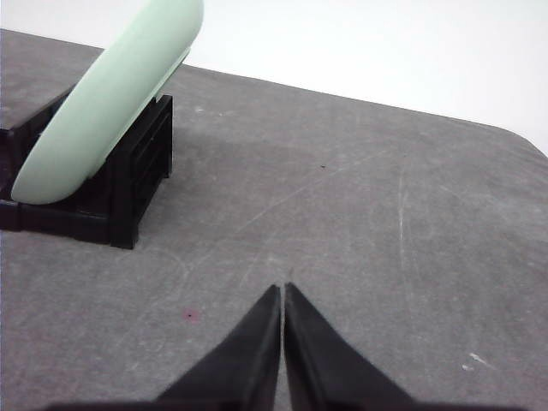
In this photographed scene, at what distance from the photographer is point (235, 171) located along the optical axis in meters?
0.411

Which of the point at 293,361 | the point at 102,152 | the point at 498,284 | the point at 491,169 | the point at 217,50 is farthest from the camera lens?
the point at 217,50

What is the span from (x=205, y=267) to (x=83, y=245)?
0.090 meters

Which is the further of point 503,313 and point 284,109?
point 284,109

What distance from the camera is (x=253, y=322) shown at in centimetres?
9.7

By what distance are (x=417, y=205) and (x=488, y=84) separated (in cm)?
37.3

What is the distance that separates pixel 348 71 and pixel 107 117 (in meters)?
0.531

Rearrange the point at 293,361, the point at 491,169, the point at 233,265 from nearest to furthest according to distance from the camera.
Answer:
the point at 293,361 → the point at 233,265 → the point at 491,169

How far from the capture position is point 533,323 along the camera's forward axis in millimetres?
302

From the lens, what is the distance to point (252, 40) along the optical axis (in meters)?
0.648

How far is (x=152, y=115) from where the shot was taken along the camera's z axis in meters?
0.304

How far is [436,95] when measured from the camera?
675mm

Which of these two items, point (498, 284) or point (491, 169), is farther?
point (491, 169)

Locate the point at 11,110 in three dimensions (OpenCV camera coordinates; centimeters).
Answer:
(-29.9, -10.4, 43.0)

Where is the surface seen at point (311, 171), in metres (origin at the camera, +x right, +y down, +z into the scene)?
(0.034, -0.037, 0.441)

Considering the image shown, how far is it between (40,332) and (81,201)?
97mm

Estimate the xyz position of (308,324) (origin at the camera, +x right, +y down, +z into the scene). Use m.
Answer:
(0.007, 0.029, 0.095)

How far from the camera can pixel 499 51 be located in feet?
2.074

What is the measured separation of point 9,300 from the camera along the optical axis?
23.5 centimetres

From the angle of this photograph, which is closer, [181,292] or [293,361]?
[293,361]

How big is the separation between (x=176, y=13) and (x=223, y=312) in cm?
18.4

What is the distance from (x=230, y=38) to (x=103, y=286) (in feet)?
1.686

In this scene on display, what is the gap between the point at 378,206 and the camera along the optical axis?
404 mm
